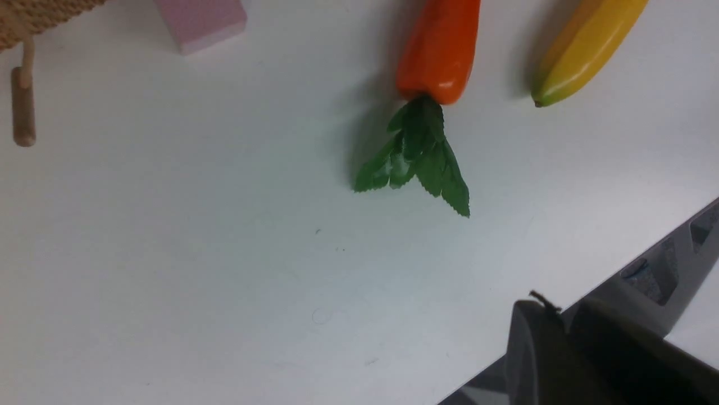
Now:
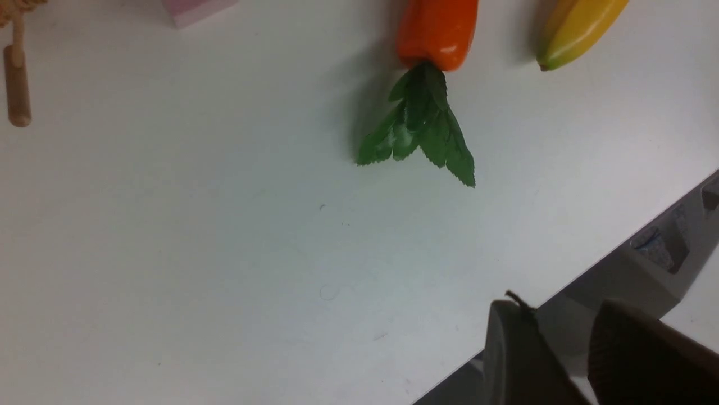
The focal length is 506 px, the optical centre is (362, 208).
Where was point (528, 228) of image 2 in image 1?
[521, 258]
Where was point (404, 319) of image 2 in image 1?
[396, 346]
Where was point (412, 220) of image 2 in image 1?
[406, 247]
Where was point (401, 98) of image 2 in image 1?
[399, 128]
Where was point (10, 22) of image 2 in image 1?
[19, 44]
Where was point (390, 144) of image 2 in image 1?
[387, 172]
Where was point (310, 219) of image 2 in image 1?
[307, 244]
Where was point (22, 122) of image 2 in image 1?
[27, 143]
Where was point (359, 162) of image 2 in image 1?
[356, 189]
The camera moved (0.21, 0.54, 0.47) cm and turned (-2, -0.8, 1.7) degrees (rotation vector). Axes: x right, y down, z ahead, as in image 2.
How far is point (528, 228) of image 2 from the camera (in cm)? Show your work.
In image 1: (521, 258)
Lens distortion: small
Without the rotation = (521, 258) rotated by (2, 0.8, -1.7) degrees = (530, 236)
Shift in y = 236 - 228 = 8 px, too small to triangulate
Estimated depth ≈ 34.1 cm
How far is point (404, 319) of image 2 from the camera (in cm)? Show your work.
In image 1: (396, 346)
Lens distortion: small
Without the rotation = (396, 346) rotated by (2, 0.8, -1.7) degrees = (407, 326)
Shift in y = 326 - 319 = 7 px, too small to triangulate
Estimated depth ≈ 32.5 cm
